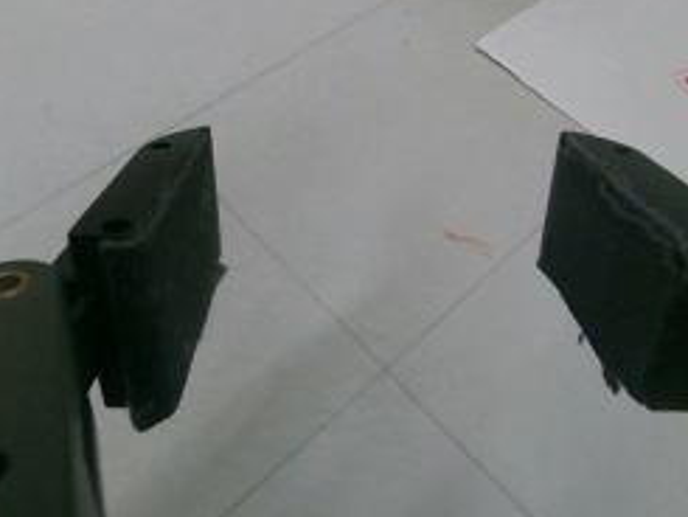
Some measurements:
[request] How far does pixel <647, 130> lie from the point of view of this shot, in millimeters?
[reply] Around 181 millimeters
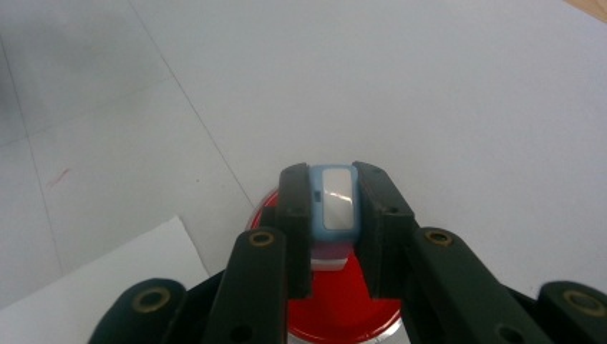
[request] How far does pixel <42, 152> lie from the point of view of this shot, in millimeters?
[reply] Around 177 millimeters
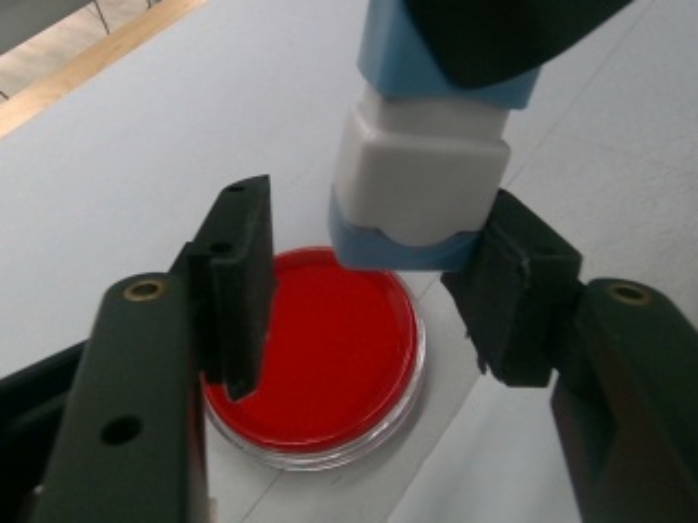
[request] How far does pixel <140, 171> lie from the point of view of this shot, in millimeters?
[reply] Around 252 millimeters
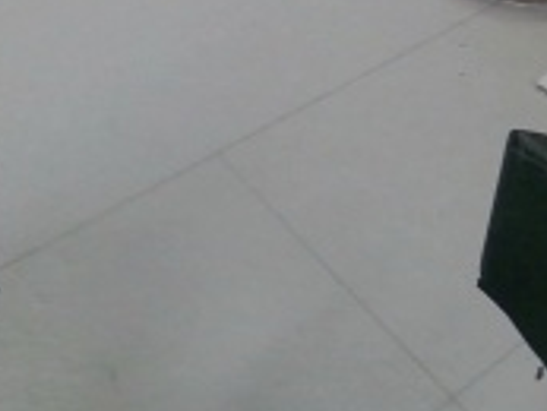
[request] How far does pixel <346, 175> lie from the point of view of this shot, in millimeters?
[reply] Around 196 millimeters
